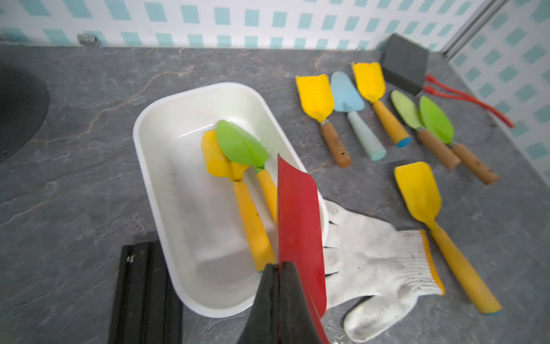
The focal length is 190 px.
depth from camera for the storage box @ x=190, y=215
Measure in cm. Roughly is fine.
25 centimeters
Who is nearer to the camera, the spot at pixel x=188, y=208 or the spot at pixel x=325, y=151?
The spot at pixel x=188, y=208
From where the camera stands, is the spot at pixel x=448, y=170 or the spot at pixel x=88, y=305 closer?
The spot at pixel x=88, y=305
Estimate the distance that separates the storage box @ x=190, y=215 and the spot at pixel x=188, y=208. Measure in cm. Roughly is fine.
1 centimeter
